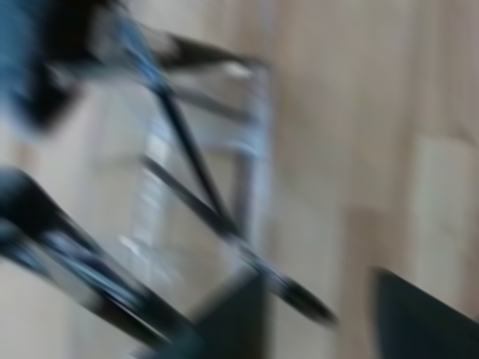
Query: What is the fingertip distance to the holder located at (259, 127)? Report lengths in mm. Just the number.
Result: 172
